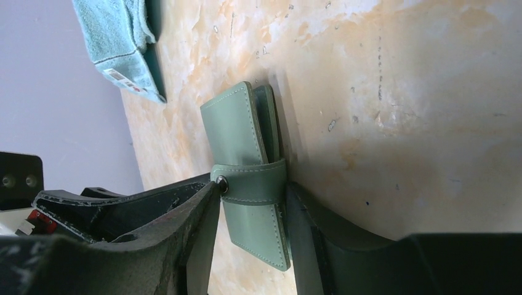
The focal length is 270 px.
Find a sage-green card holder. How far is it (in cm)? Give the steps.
Pixel: (238, 113)
Edges: (235, 85), (261, 259)
Size in pixels = √((261 - 235)² + (259 - 85)²) = 176 px
Physical size ≈ 10.8 cm
Depth = focal length × physical size / size in pixels = 270 × 10.8 / 176 = 16.6 cm
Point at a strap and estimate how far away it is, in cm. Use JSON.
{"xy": [256, 180], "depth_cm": 14.1}
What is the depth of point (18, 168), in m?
0.20
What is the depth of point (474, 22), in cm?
7.1
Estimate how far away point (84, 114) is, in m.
0.58
